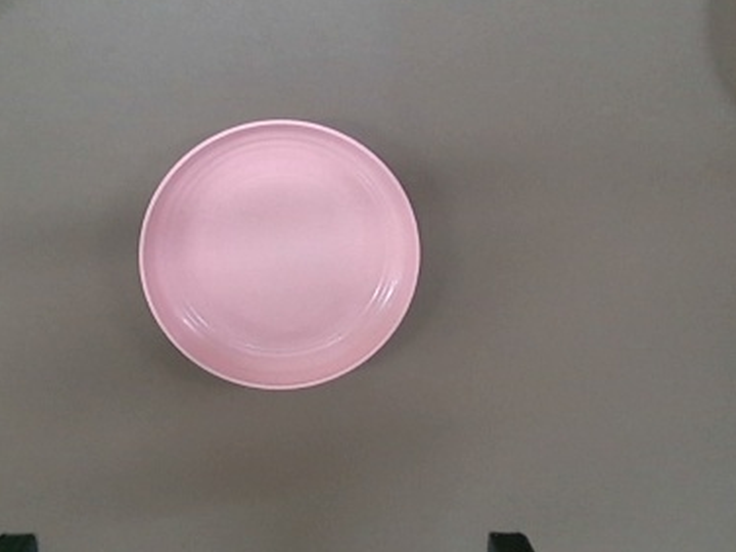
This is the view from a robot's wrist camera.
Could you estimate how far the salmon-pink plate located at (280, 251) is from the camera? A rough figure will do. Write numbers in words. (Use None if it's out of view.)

twenty-two inches

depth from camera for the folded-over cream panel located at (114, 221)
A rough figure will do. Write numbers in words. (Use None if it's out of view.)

None

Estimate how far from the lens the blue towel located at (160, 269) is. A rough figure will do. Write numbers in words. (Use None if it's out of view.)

None

